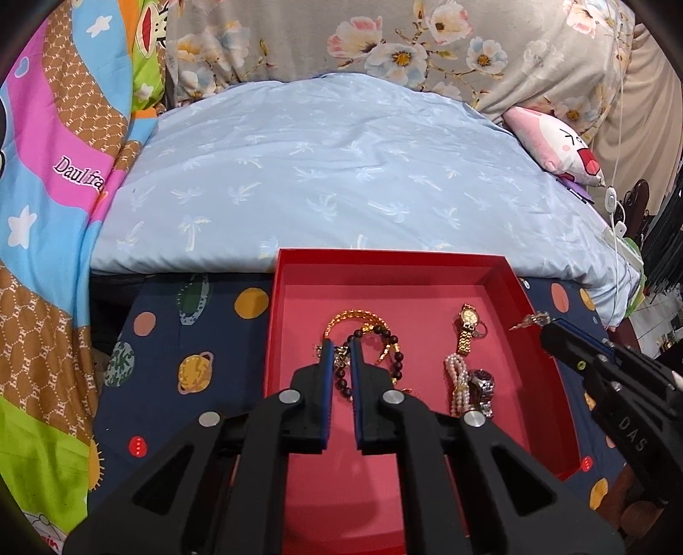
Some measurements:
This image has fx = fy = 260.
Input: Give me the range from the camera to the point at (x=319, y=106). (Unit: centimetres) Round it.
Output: I'd say 59 cm.
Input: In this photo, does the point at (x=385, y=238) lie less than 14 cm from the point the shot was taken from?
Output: no
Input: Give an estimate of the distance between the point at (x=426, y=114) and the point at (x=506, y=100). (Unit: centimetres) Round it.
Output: Around 42 cm, point to point.
